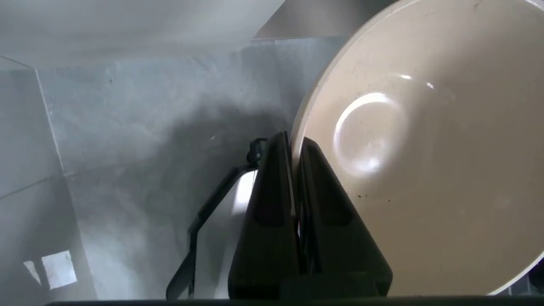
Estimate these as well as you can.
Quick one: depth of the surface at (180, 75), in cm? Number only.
63.0
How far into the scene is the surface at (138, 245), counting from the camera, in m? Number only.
0.663
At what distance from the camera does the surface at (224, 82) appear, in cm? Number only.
67.1
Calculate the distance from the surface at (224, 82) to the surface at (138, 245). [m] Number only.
0.444
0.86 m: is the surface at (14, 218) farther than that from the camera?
No.
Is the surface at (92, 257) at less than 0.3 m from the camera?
No.
